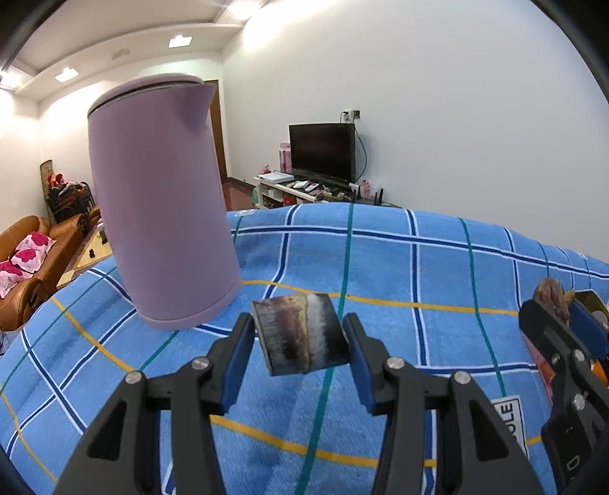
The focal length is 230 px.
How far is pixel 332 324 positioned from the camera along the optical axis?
93 mm

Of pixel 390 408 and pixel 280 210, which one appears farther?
pixel 280 210

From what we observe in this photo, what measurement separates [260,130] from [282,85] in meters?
0.78

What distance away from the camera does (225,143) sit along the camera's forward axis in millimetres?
3834

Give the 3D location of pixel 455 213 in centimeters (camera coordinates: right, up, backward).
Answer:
(93.4, 27.7, -113.0)

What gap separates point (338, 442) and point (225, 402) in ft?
0.32

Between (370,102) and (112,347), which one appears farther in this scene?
(370,102)

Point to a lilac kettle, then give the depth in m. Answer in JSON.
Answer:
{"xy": [160, 198], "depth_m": 0.154}

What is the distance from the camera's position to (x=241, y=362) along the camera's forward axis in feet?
0.29

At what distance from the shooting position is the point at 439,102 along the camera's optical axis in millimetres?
917

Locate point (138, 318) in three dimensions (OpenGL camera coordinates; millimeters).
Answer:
(-182, -66, -213)

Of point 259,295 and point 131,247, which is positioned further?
point 259,295

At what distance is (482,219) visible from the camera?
3.239 ft

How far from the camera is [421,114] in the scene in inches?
41.60

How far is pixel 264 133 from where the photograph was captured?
263.8cm

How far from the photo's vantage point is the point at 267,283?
26.0cm

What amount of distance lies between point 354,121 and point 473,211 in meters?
1.07

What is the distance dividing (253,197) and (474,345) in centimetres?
280.0
